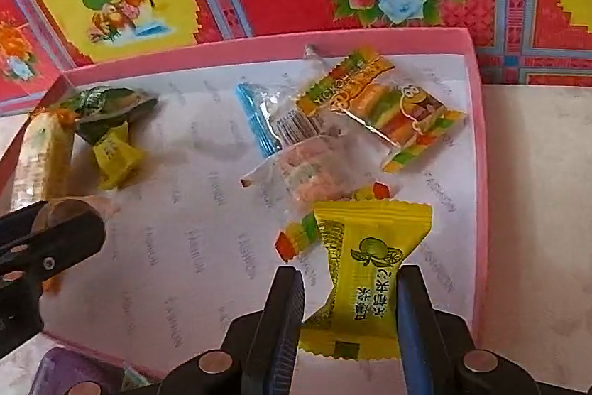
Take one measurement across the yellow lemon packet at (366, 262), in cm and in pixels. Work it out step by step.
True span ≈ 4.6 cm
Edge pixels: (356, 358), (374, 199)
Apparent span = √((374 - 356)² + (358 - 199)²) = 160 px
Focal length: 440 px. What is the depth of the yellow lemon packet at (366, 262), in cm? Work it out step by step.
Depth = focal length × true span / apparent span = 440 × 4.6 / 160 = 12.6 cm
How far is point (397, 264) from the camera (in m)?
0.116
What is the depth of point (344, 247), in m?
0.117
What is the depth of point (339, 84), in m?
0.195
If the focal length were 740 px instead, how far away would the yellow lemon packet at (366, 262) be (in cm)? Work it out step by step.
Depth = focal length × true span / apparent span = 740 × 4.6 / 160 = 21.3 cm
